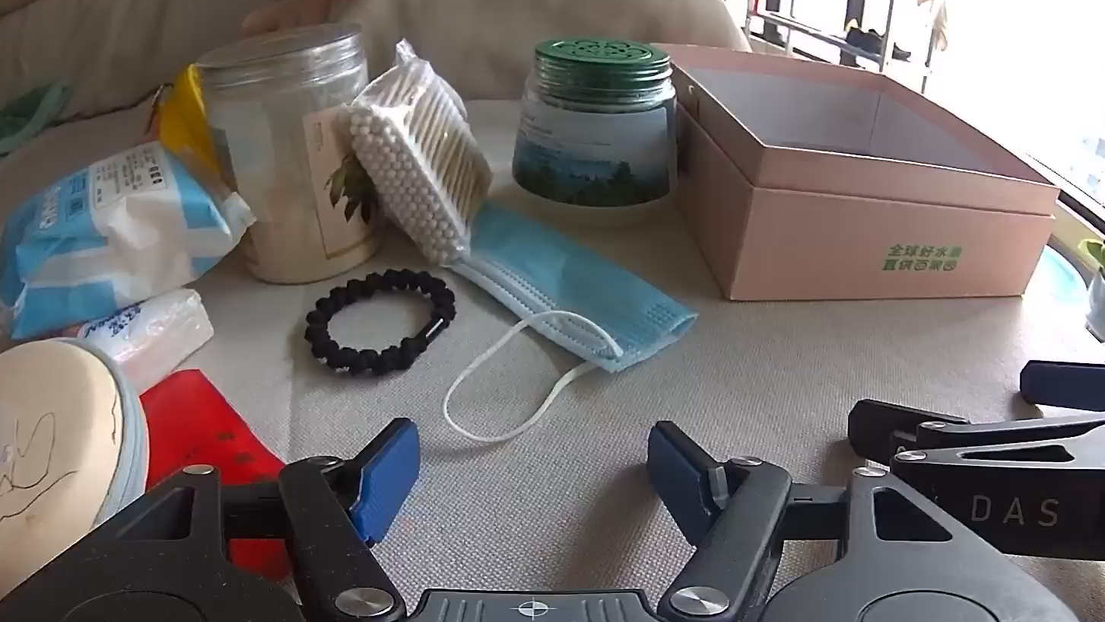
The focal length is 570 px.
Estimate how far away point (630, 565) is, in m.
0.14
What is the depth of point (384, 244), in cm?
26.4
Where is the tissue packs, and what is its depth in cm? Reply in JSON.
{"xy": [112, 231], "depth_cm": 16.4}
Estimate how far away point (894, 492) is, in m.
0.08
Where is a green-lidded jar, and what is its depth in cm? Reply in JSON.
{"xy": [595, 132], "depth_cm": 24.1}
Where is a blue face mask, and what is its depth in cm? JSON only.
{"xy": [576, 284], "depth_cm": 22.8}
